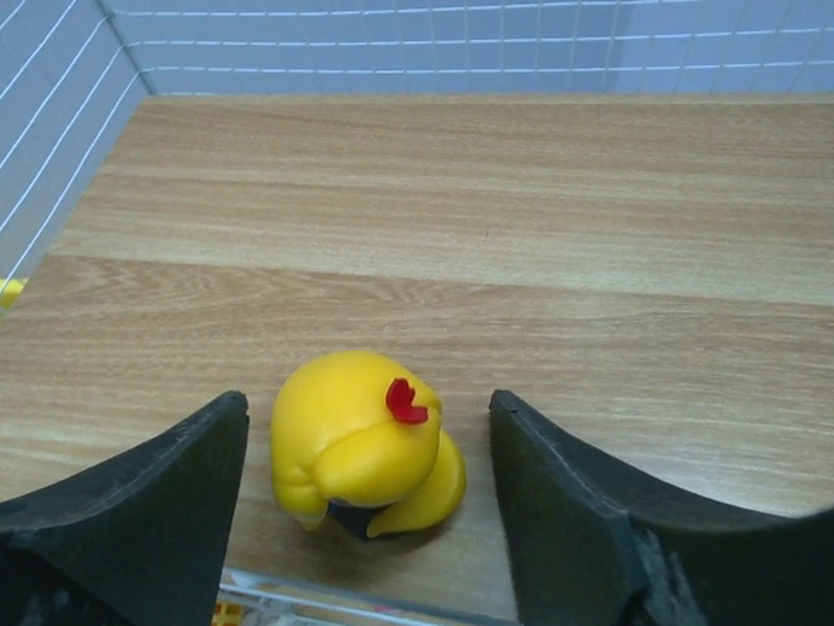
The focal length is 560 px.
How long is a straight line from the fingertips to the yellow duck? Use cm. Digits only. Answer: 5.1
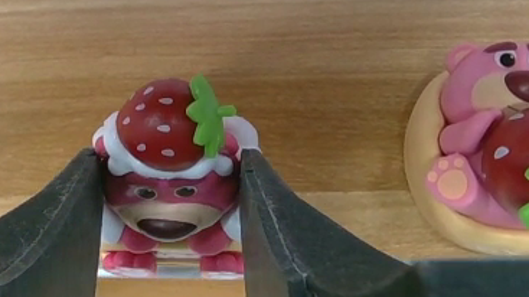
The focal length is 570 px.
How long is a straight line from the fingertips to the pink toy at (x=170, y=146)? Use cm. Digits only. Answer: 1.9
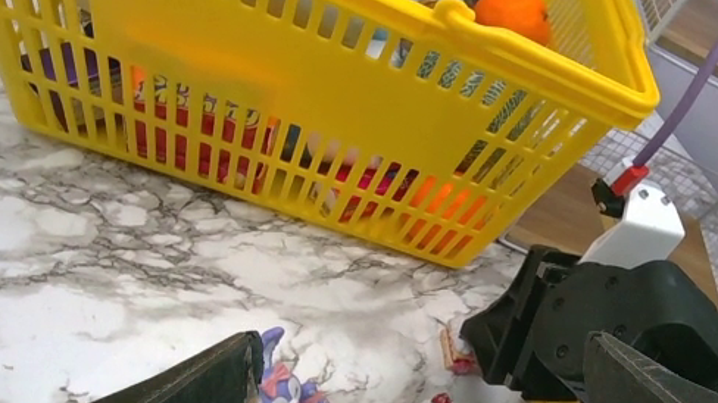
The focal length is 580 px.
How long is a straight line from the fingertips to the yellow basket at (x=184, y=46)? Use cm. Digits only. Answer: 31.2
